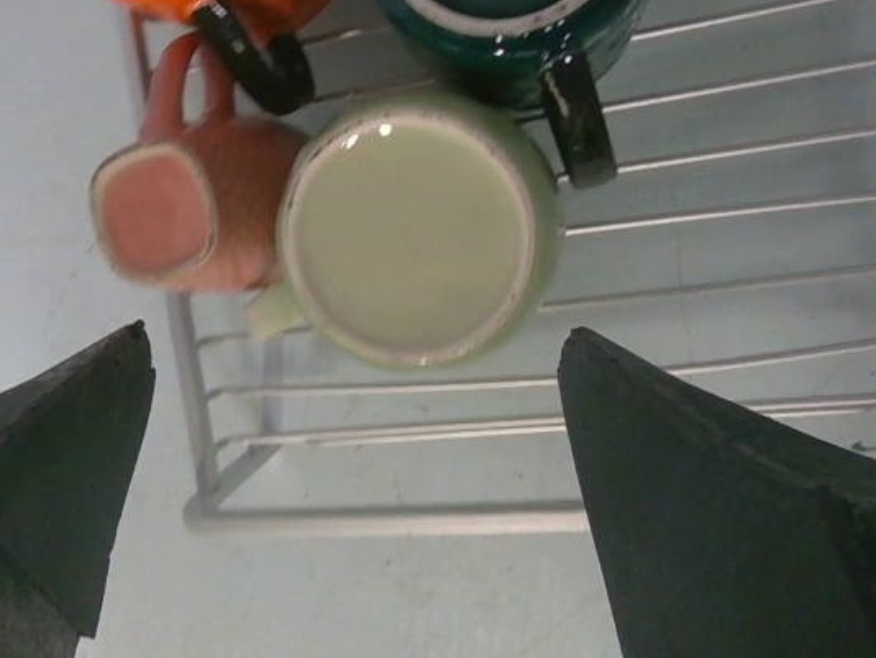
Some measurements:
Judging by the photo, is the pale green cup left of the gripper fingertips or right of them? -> right
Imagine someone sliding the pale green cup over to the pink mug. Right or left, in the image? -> left
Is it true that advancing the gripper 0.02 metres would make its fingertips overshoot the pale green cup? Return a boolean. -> false
